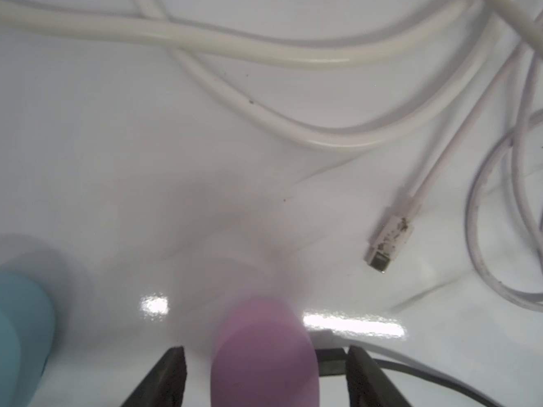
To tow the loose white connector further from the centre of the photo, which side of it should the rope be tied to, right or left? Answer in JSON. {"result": "right"}
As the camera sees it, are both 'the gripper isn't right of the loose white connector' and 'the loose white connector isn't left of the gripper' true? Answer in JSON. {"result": "yes"}
